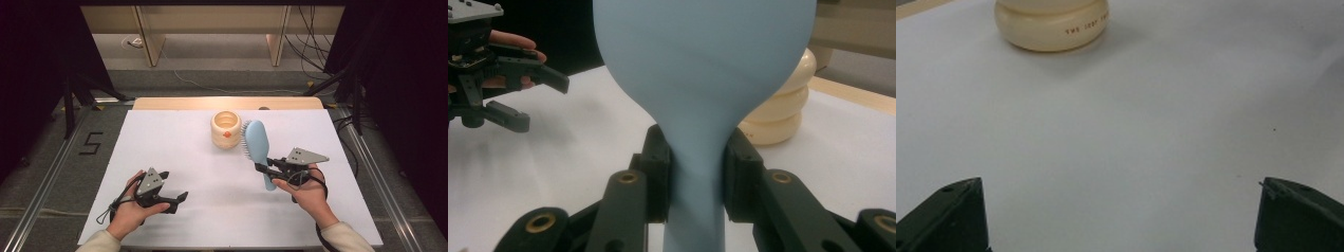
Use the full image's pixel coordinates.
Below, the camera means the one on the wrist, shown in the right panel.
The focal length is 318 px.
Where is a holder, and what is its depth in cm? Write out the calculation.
Location: (1050, 22)
Opposite edges: (997, 23), (1106, 23)
Apparent span = 1106 - 997 = 109 px
True span ≈ 9.1 cm
Distance = focal length · true span / apparent span = 318 · 9.1 / 109 = 26.5 cm
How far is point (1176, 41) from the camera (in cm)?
28.4
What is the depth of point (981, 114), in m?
0.220
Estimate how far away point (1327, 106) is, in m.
0.223
